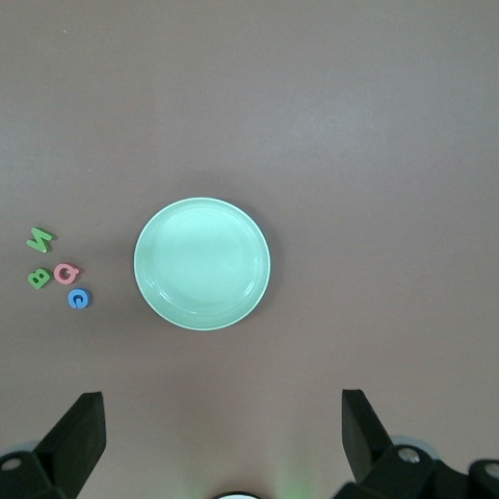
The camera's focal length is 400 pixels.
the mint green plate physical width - 7.8 inches
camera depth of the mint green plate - 23.9 inches
